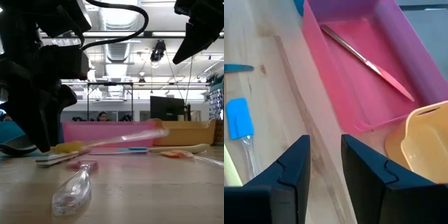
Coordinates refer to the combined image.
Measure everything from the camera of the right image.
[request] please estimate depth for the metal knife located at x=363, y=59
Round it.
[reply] 40 centimetres
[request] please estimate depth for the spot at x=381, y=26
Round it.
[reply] 45 centimetres
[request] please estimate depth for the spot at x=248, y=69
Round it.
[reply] 31 centimetres
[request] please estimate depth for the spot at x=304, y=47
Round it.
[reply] 37 centimetres
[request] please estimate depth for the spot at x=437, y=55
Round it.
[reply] 190 centimetres
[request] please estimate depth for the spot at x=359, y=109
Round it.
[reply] 36 centimetres
